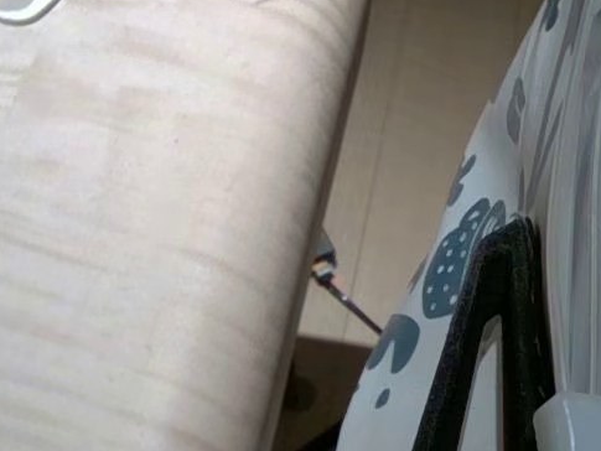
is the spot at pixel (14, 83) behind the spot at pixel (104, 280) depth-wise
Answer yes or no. yes
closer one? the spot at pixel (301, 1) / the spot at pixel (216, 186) The spot at pixel (216, 186) is nearer the lens.
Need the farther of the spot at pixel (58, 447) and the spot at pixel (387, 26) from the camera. The more distant is the spot at pixel (387, 26).
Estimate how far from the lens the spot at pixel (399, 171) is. Roughly 130.9 cm.
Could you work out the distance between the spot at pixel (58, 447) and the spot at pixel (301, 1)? That's roughly 24.4 cm.
